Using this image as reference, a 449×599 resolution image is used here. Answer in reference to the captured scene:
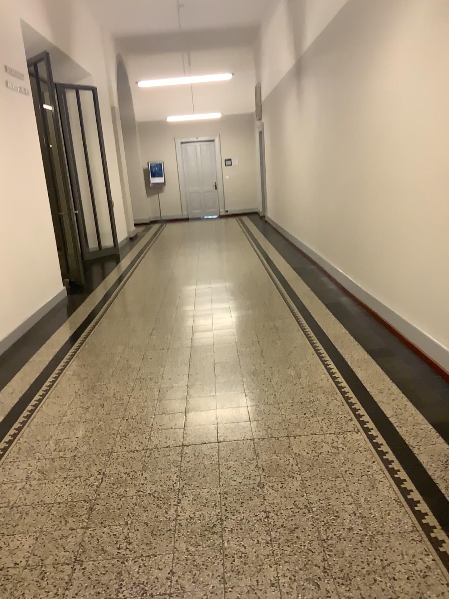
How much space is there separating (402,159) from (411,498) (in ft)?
8.43

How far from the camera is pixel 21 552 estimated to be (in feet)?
6.91

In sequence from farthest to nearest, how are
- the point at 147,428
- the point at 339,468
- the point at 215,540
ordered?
1. the point at 147,428
2. the point at 339,468
3. the point at 215,540

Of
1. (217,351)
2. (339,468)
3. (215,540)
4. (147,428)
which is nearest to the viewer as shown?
(215,540)

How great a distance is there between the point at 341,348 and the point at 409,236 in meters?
1.03

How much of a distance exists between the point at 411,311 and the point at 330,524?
87.6 inches

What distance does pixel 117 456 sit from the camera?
2768 millimetres

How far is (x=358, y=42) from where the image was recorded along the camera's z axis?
469cm

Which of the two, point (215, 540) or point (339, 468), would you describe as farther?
point (339, 468)

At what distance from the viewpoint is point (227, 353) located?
4137 mm

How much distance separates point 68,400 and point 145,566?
5.73 ft

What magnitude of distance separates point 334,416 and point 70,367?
7.23 ft

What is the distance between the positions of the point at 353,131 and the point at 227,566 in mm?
4211

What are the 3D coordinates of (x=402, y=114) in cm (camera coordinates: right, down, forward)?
(135, -135, 376)

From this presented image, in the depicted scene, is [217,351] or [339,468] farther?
[217,351]

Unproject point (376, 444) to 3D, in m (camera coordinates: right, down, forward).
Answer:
(0.82, 0.81, 2.65)

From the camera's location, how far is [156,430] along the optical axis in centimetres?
301

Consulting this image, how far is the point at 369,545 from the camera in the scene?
1.98 m

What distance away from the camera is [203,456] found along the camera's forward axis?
2.70m

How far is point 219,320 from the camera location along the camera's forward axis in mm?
4992

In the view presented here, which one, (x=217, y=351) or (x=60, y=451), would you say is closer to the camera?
(x=60, y=451)

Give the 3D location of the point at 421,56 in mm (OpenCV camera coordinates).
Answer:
(1350, -1618, 3400)

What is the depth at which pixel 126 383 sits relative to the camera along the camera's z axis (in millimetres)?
3689
